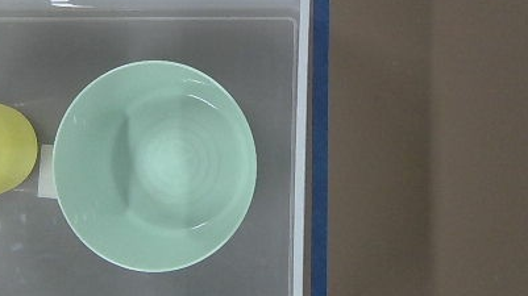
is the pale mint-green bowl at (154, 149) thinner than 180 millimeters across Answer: yes
